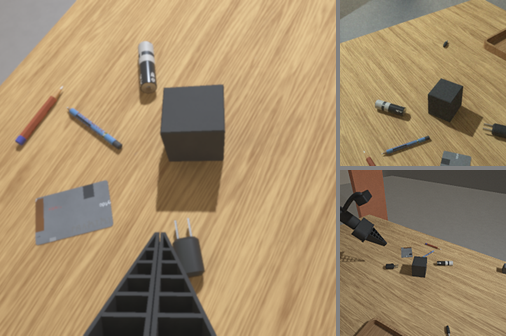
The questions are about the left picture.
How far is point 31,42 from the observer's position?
1378 mm

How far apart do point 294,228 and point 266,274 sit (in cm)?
5.2

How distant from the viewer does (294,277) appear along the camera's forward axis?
0.26 metres

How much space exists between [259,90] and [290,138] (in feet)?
0.24

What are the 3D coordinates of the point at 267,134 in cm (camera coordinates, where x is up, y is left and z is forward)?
(3.7, -10.9, 32.1)

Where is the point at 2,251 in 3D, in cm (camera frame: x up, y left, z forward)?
(-8.9, 17.7, 31.0)

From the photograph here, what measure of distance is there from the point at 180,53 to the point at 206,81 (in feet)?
0.20

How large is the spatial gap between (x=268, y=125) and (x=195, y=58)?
13.4 centimetres

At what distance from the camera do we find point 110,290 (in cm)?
27.7

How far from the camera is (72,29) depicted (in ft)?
1.46

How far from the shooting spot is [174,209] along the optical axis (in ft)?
0.99

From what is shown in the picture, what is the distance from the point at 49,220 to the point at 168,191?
0.438 feet

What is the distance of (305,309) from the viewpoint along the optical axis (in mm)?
247

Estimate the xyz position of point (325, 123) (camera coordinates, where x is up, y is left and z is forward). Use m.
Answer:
(0.048, -0.171, 0.316)

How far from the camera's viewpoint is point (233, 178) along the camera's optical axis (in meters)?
0.31

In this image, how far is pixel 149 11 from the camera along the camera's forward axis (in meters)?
0.44

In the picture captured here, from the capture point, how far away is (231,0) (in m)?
0.42

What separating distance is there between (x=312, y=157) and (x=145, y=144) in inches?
7.10
